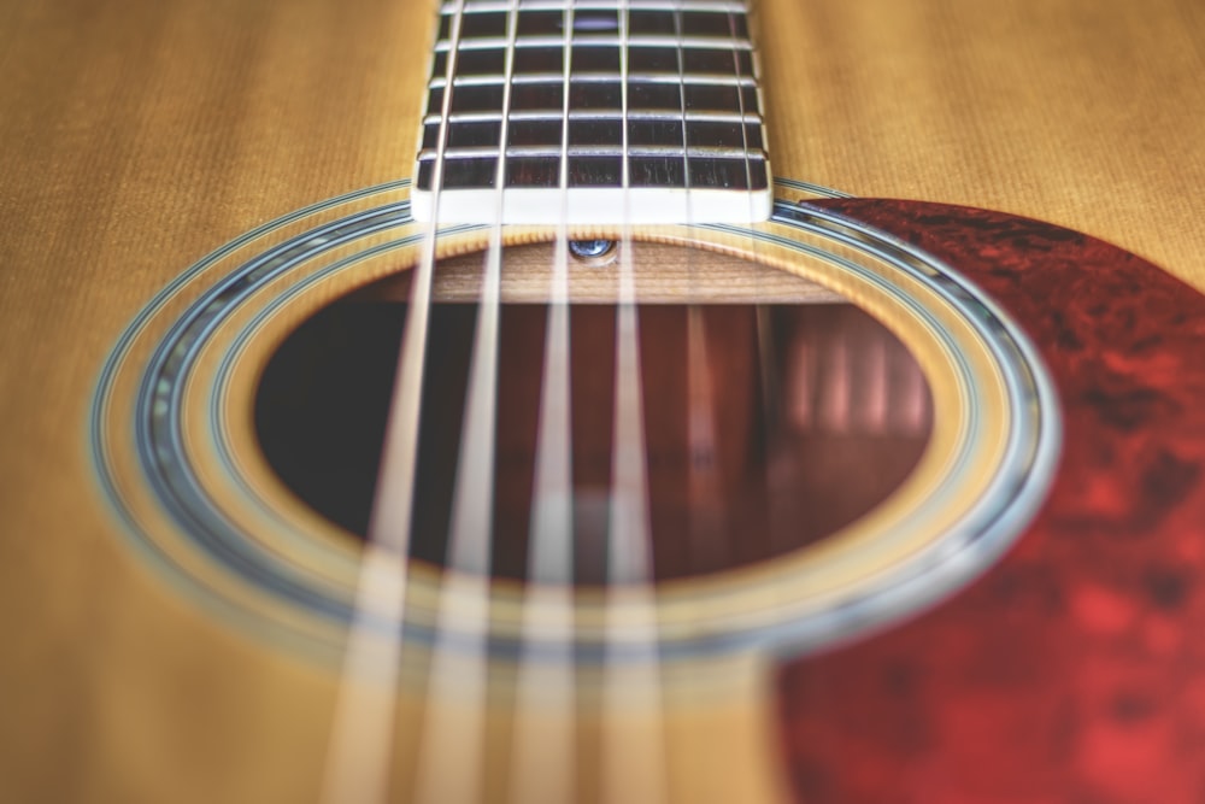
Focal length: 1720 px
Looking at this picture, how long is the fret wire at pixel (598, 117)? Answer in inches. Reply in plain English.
Along its longest axis, the fret wire at pixel (598, 117) measures 2.1 in.
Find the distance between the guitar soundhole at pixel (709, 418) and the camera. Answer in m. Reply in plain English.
In this image, the depth of the guitar soundhole at pixel (709, 418) is roughly 0.272 m.
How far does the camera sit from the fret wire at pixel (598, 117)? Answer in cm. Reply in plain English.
The distance between the lens and the fret wire at pixel (598, 117) is 27.2 cm.
